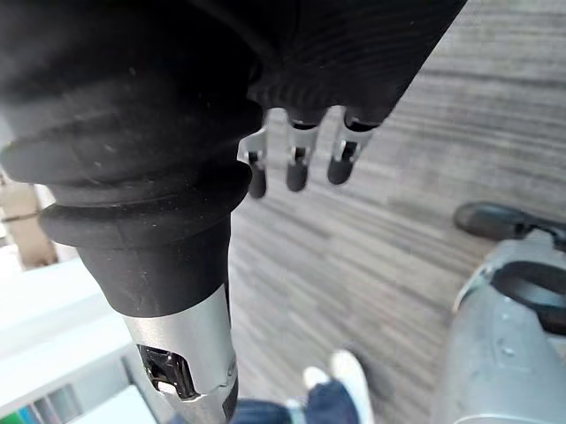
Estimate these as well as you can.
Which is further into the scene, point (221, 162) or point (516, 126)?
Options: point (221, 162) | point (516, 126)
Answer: point (516, 126)
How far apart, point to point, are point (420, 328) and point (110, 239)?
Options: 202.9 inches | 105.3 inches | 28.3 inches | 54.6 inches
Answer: 28.3 inches
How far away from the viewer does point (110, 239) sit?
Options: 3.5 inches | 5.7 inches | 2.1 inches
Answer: 2.1 inches
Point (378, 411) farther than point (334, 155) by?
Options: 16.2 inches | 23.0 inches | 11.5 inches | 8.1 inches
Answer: 23.0 inches
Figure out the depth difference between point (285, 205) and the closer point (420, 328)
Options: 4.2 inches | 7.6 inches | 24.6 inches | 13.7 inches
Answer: 7.6 inches
